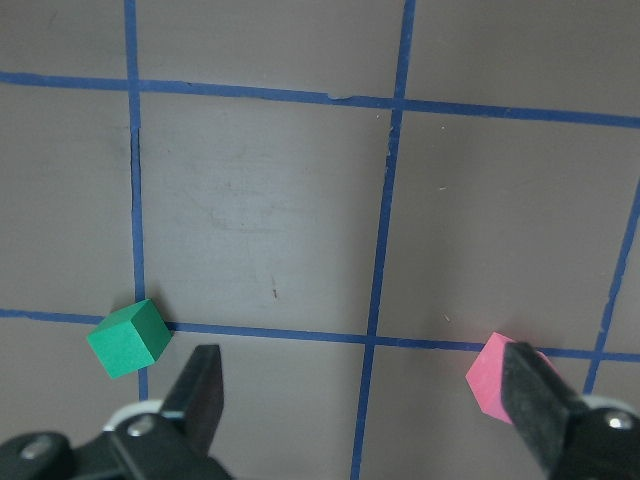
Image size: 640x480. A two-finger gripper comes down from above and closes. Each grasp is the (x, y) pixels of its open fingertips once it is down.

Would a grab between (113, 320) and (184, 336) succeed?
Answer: No

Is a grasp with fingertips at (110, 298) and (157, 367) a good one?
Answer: Yes

